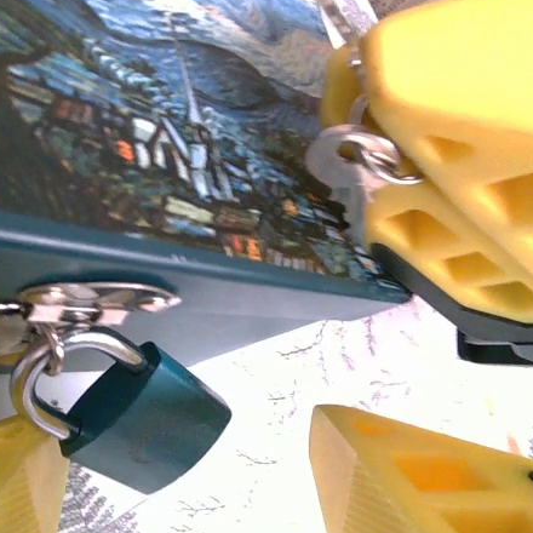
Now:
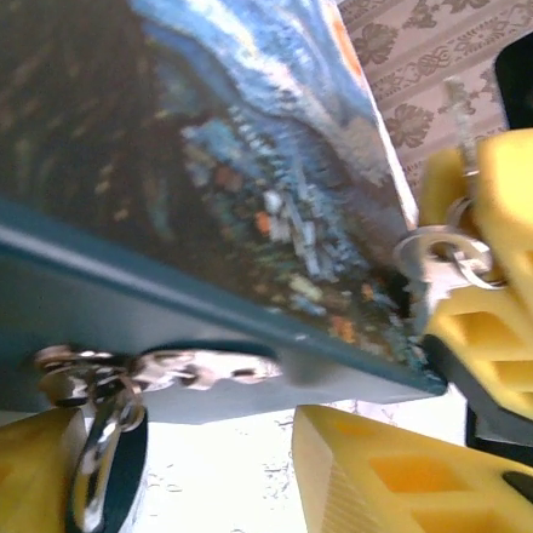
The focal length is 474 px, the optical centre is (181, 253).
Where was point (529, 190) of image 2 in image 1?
[417, 63]
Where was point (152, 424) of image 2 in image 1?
hidden
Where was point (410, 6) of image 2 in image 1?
out of view
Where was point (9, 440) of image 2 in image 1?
on the gripper
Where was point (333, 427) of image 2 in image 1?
on the gripper
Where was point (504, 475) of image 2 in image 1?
on the gripper
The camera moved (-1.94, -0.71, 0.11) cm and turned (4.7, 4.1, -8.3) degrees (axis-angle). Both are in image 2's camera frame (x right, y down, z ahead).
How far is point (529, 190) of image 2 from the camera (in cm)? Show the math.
Same point in image 1: (417, 63)
Lens distortion: too large to triangulate
Depth ≈ 6.7 cm
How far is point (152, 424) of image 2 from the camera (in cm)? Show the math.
Same point in image 1: hidden, so can't triangulate
Depth ≈ 13.5 cm
